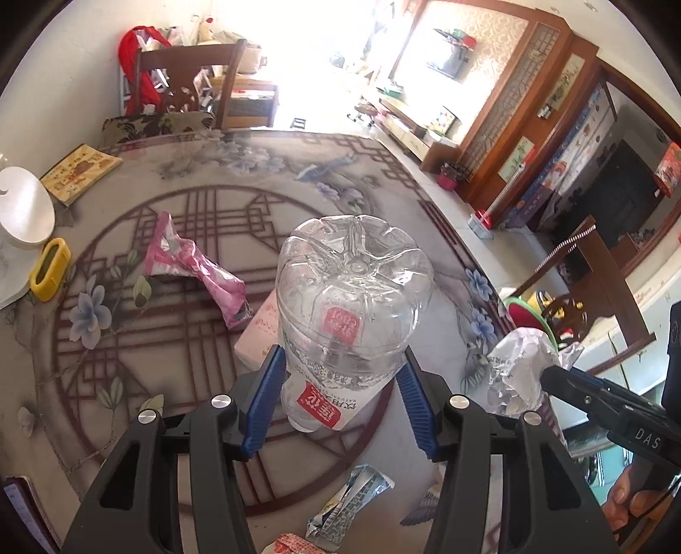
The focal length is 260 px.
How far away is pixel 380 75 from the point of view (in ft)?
10.088

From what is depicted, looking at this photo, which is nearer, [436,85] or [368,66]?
[436,85]

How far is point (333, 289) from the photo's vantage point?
0.314 feet

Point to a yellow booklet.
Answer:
[78, 172]

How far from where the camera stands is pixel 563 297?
0.567 metres

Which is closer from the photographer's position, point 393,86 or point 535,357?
point 535,357

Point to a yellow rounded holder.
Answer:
[49,269]

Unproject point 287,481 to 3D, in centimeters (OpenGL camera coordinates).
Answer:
(-4.6, -17.0, -18.1)

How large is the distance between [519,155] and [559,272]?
1.618 m

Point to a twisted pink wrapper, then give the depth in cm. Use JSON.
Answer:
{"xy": [194, 269], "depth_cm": 21.4}

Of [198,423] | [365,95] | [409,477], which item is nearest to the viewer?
[198,423]

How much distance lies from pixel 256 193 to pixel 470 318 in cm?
37.8

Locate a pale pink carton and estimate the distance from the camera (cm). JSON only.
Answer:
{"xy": [259, 337], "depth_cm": 22.3}

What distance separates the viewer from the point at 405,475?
208mm

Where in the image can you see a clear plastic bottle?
[353,307]

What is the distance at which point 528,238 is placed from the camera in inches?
99.00

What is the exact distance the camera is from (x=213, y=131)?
46.2 centimetres

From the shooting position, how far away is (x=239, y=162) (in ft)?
1.345

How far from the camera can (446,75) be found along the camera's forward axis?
212.2 cm

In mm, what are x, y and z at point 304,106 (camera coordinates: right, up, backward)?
(-444, 2260, -2689)

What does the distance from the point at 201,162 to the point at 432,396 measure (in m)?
0.492

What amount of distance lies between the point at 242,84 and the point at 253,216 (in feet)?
6.048
